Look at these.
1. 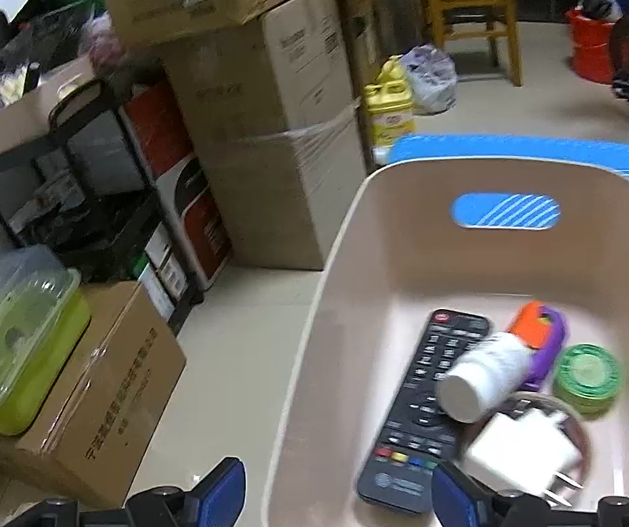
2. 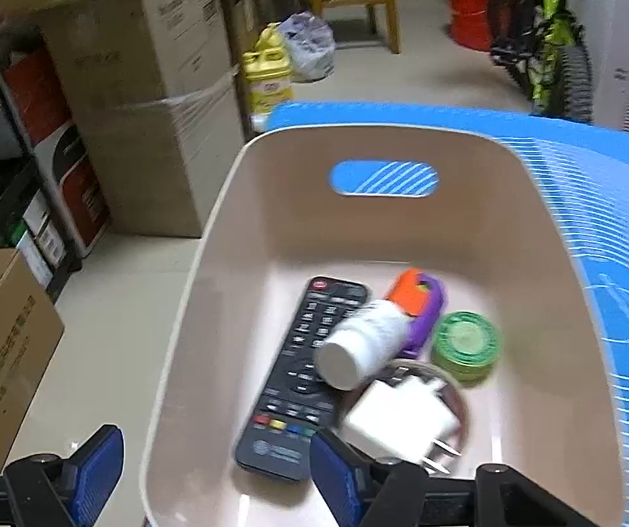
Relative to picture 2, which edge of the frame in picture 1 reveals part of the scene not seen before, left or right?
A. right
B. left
B
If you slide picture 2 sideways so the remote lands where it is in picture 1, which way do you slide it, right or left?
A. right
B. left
A
